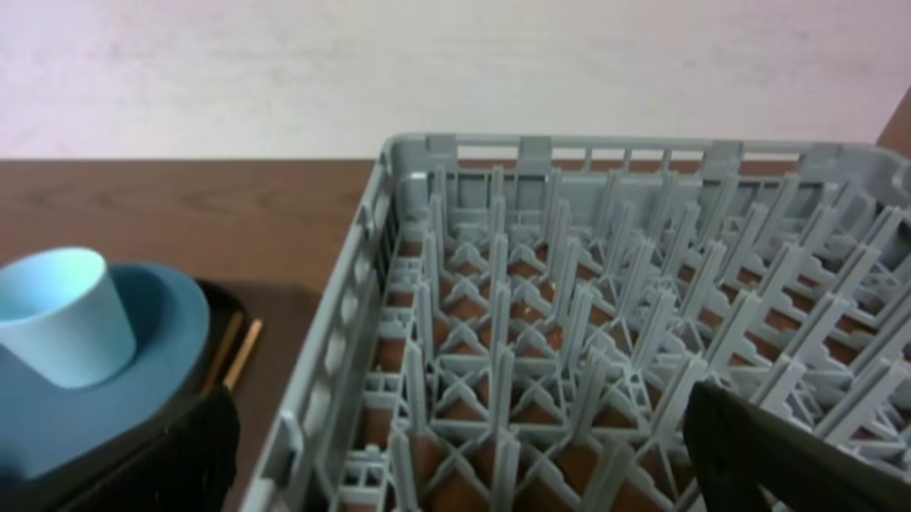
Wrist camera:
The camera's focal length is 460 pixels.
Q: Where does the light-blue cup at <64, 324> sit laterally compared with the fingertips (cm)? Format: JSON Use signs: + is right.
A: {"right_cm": -25.0}
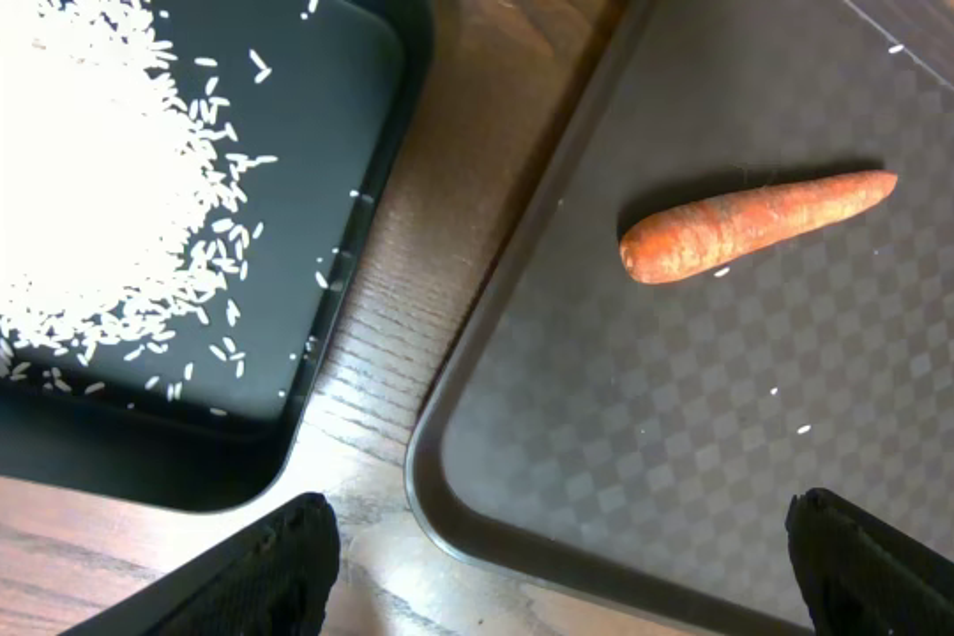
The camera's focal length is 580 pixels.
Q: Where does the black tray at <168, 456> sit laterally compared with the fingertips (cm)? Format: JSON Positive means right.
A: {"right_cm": -14.2}
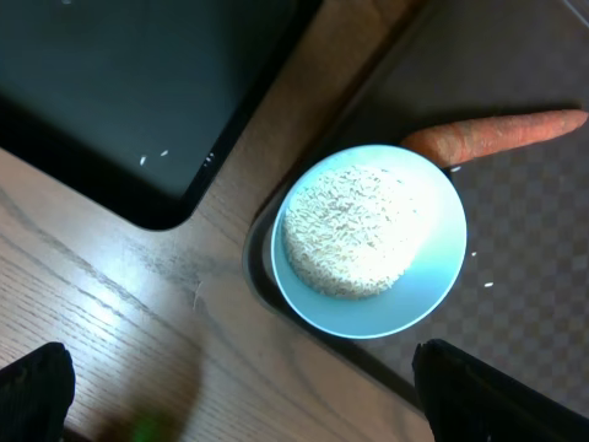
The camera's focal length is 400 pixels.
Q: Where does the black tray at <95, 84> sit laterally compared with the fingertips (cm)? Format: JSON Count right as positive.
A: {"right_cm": -9.4}
